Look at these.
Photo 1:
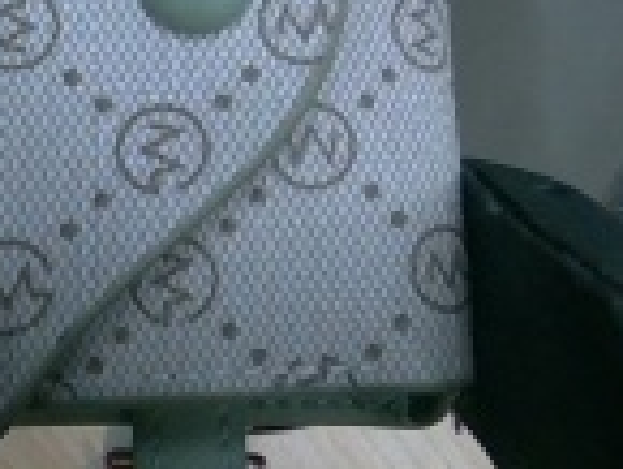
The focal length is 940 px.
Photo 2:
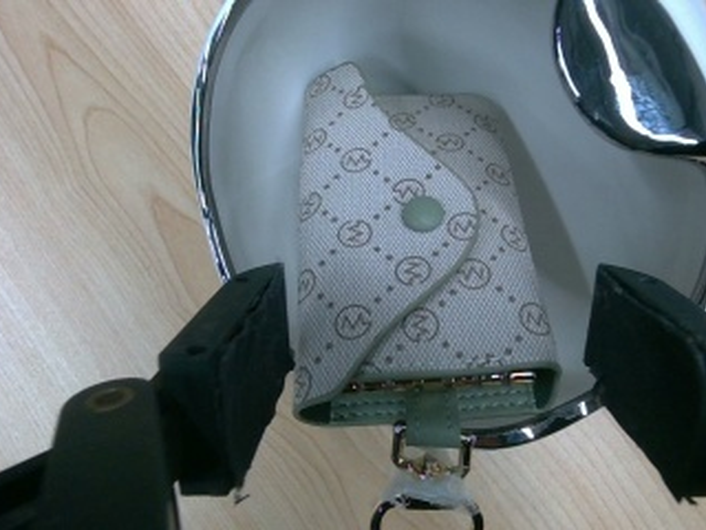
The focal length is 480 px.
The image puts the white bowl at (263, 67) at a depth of 13.5 cm.
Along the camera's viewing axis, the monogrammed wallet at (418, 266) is 11.3 cm out.
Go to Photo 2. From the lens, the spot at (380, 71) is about 15.9 cm away.
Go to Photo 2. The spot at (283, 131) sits 15.0 cm from the camera.
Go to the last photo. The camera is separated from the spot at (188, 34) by 19.8 cm.
